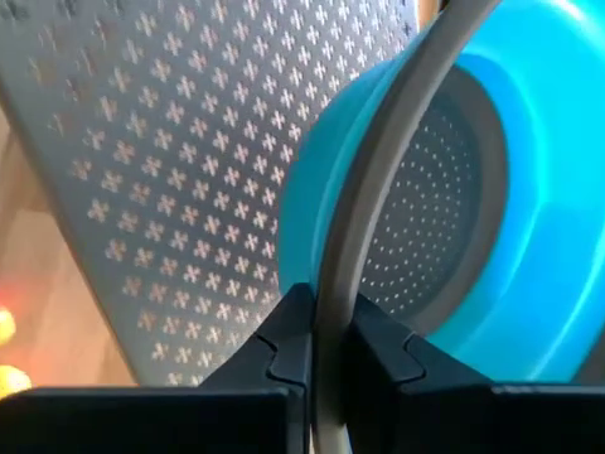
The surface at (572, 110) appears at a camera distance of 0.15 metres.
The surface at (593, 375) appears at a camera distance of 0.15 metres.
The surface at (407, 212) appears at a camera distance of 0.15 metres.
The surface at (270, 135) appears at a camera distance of 0.17 metres.
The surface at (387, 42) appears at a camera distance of 0.21 metres.
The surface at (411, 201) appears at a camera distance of 0.15 metres.
